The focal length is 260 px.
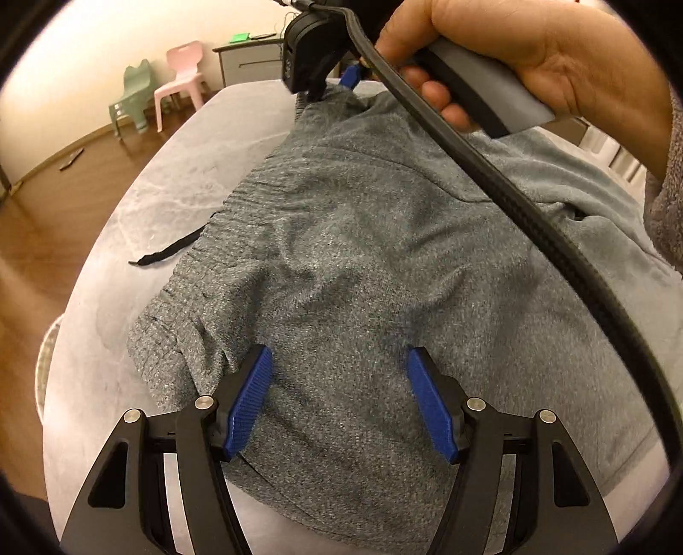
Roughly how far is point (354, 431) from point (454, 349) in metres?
0.07

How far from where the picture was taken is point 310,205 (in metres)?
0.17

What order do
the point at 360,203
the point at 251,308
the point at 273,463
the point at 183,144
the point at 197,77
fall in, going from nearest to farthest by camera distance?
the point at 273,463
the point at 251,308
the point at 360,203
the point at 183,144
the point at 197,77

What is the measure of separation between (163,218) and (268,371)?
182mm

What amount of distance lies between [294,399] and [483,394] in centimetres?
10.1

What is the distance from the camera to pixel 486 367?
0.13 m

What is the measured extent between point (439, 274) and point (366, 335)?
59 mm

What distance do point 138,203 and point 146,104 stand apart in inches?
77.91

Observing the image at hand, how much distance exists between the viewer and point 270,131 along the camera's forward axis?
0.26m

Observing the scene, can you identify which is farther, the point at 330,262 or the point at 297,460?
the point at 330,262

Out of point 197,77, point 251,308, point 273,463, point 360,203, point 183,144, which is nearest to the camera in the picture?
point 273,463

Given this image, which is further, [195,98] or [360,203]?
[195,98]

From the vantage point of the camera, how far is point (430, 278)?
14.9 centimetres

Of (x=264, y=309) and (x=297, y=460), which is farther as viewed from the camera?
(x=264, y=309)

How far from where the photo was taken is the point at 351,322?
13.5cm

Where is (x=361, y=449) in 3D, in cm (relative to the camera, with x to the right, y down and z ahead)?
(1.0, 7.8, 10.7)

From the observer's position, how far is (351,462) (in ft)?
0.34

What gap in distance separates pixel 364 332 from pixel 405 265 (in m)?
0.05

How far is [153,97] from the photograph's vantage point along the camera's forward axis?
3.918ft

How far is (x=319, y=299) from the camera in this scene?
0.14 meters

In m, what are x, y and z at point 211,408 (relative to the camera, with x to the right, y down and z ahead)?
(-0.040, 0.039, 0.069)

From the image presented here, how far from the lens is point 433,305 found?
0.457ft

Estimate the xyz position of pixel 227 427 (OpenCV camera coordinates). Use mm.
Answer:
(-33, 43, 65)
